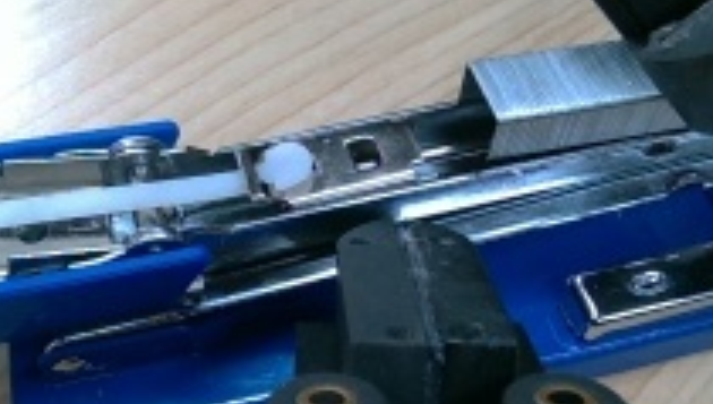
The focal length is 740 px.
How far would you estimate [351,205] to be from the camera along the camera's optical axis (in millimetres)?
102

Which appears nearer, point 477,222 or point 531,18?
point 477,222

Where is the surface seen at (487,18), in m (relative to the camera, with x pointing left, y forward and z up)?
(-0.031, 0.183, 0.043)

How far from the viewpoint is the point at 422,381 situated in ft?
0.234

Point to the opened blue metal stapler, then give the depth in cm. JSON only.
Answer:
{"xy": [256, 368], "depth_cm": 10.7}

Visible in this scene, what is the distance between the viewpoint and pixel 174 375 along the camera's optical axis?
0.105 meters

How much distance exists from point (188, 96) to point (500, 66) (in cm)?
7.4

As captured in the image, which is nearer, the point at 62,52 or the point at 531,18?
the point at 62,52

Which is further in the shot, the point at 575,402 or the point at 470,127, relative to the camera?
the point at 470,127

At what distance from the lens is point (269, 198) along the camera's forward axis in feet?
0.333

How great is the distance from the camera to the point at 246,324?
10.8 cm

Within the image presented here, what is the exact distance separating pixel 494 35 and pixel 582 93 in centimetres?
7.5

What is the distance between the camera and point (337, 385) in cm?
6.7

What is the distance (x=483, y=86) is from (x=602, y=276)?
37 mm

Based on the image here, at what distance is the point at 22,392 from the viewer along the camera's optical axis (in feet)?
0.332

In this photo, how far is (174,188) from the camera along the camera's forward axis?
0.101 metres

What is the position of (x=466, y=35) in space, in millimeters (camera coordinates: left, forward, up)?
(-26, 179, 39)

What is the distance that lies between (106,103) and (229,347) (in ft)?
0.234
